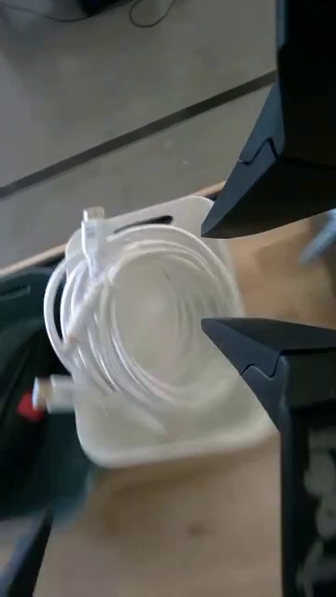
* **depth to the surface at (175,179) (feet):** 4.6
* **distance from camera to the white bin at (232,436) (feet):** 0.6
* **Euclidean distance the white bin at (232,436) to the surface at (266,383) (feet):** 0.5
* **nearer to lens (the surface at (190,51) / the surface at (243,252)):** surface at (243,252)
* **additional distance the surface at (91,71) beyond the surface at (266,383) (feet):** 5.6
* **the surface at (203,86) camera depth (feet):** 5.1
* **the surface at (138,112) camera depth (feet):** 5.2
